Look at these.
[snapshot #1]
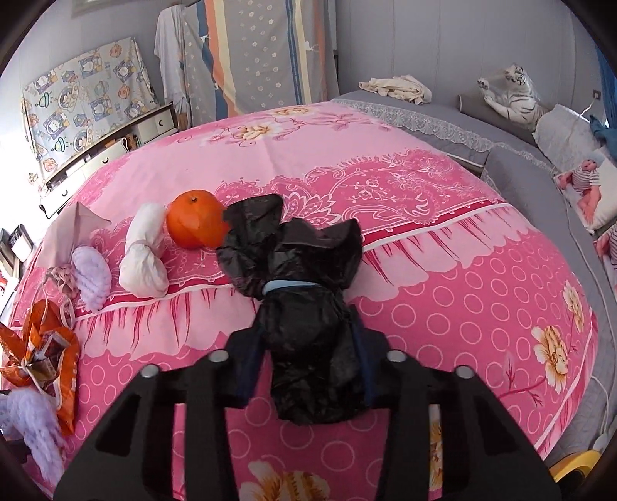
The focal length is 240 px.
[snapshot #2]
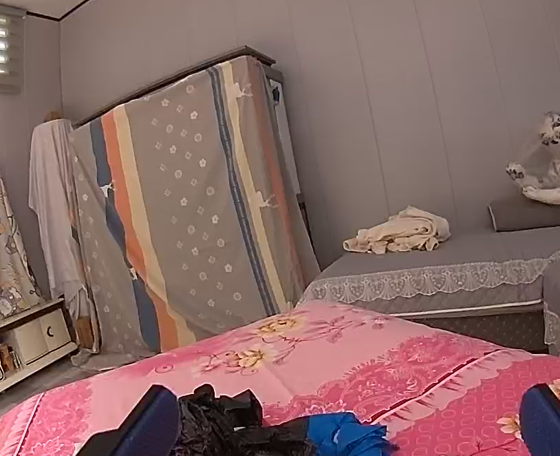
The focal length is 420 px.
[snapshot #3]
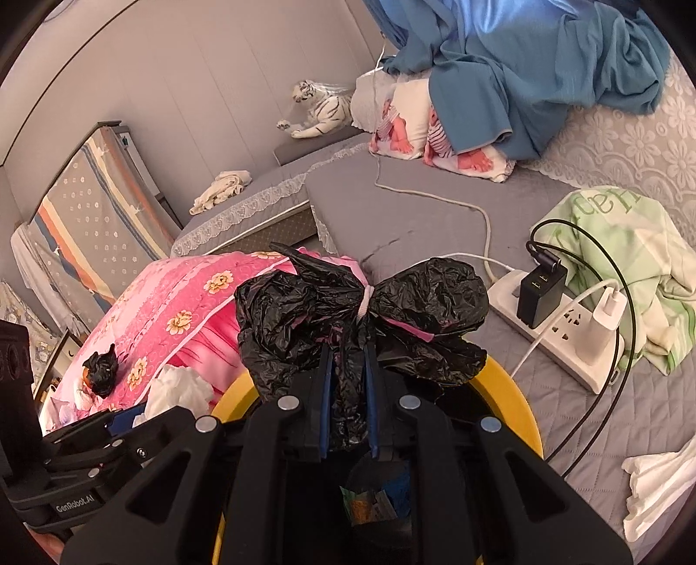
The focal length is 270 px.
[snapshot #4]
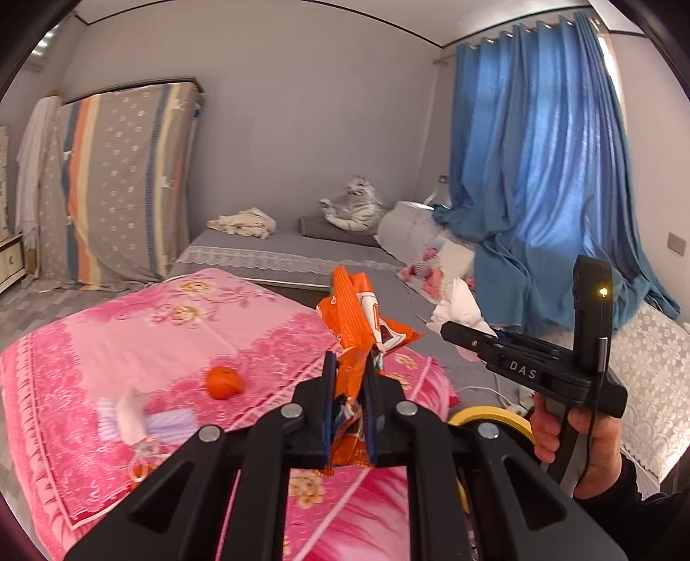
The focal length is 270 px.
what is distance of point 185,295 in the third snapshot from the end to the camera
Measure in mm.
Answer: 2460
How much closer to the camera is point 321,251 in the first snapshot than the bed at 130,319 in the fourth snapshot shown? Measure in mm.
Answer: 319
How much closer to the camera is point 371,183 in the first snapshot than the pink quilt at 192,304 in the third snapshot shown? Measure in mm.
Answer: 82
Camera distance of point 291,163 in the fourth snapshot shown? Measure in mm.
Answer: 2154
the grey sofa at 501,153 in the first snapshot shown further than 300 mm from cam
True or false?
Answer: True
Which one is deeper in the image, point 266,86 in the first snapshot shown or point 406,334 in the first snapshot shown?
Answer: point 266,86 in the first snapshot shown
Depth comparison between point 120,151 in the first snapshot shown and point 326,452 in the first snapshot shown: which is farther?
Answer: point 120,151 in the first snapshot shown
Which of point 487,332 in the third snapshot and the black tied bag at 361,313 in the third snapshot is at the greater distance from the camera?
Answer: point 487,332 in the third snapshot
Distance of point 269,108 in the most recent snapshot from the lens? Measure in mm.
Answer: 1873
